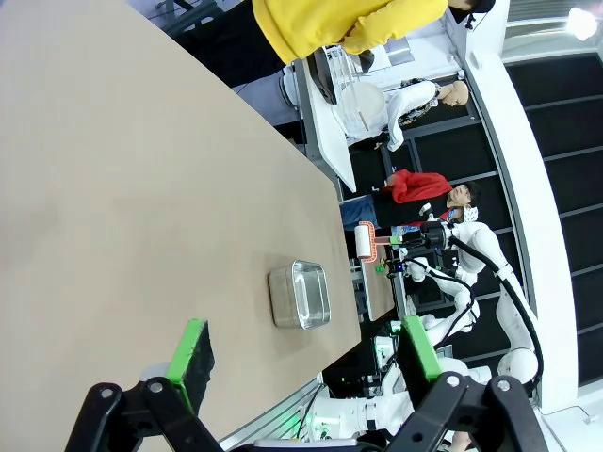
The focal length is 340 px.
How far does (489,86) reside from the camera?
4070 mm

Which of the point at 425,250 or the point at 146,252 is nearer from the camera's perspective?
the point at 146,252

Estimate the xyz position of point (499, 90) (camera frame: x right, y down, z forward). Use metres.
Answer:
(2.833, -1.998, 4.017)

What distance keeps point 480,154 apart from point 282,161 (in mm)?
4438

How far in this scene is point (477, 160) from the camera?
432.0 centimetres

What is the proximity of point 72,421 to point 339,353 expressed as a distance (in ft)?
2.546

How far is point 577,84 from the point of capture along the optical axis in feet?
12.018

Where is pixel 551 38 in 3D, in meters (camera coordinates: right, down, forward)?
(3.916, -3.014, 3.672)

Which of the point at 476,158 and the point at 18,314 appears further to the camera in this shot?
the point at 476,158

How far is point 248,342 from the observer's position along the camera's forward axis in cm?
50.3

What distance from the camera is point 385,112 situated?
1.952 metres

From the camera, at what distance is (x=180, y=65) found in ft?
1.569

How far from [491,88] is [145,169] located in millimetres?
5079

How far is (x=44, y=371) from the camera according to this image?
0.670 feet

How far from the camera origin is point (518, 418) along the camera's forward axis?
0.240 ft

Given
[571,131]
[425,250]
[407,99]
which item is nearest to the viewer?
[425,250]

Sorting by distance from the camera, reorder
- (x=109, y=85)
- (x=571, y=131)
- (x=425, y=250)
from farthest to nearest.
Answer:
1. (x=571, y=131)
2. (x=425, y=250)
3. (x=109, y=85)

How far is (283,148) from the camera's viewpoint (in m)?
0.833

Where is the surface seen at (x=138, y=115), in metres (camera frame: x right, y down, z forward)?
(-0.200, -0.143, 0.375)

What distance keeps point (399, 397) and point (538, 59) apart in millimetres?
5477

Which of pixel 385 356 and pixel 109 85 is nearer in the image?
pixel 109 85

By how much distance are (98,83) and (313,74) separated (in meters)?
1.370

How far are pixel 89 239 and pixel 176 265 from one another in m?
0.128
